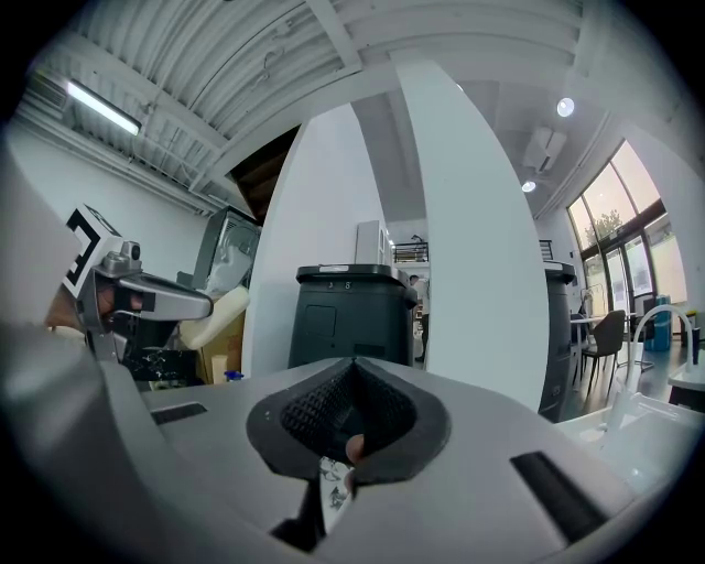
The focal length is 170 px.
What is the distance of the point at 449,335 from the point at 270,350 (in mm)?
891

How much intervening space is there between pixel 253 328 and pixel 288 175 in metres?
0.94

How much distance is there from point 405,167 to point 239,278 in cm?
412.1

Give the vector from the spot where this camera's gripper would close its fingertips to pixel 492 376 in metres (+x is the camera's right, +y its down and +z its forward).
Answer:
(0.228, 0.106, 0.088)

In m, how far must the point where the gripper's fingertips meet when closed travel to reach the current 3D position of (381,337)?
0.54

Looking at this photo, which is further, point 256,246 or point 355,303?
point 256,246

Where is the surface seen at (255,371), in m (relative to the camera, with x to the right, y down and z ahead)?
(-0.501, 0.485, 0.704)

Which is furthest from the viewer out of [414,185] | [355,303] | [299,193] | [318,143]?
[414,185]

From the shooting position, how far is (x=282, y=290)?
921mm

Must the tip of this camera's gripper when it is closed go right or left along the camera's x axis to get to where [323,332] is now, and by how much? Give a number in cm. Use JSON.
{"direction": "left", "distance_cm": 12.1}

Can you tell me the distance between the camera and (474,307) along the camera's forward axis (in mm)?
232

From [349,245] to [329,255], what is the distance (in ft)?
1.50

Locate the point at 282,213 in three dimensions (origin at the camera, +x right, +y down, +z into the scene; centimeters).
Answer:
(-42.7, -38.0, 91.8)

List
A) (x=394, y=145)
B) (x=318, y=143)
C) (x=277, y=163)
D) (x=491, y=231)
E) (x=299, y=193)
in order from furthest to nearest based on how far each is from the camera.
(x=394, y=145) > (x=277, y=163) > (x=318, y=143) > (x=299, y=193) > (x=491, y=231)

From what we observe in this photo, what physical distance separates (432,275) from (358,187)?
2.21 m

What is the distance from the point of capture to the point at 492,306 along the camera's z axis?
0.721 ft

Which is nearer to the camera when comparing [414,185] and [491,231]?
[491,231]

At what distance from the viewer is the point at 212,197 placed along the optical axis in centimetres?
216.2

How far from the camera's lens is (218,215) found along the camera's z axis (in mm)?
1437

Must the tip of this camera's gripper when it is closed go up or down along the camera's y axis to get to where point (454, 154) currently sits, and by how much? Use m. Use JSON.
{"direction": "up", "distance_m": 0.331}

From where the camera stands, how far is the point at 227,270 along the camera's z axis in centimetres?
136.4

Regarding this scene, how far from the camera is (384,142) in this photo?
2.91m

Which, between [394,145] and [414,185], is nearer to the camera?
[394,145]

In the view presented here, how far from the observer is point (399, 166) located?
3.52m

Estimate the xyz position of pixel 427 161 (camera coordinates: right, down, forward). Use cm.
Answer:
(16.9, -26.3, 31.7)

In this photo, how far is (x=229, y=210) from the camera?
1.38 metres

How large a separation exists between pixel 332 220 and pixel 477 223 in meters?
1.34
